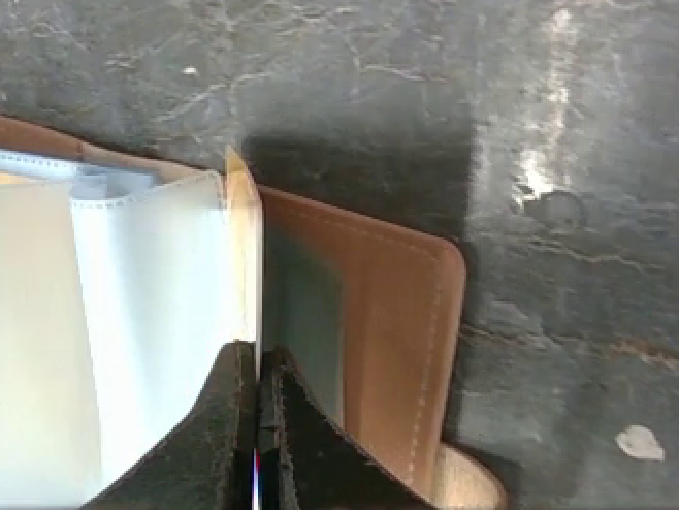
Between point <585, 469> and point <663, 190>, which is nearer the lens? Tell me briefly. Point <663, 190>.
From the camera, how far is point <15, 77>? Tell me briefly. Somewhere near 20.5 cm.
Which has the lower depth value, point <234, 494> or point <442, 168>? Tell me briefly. Closer: point <234, 494>
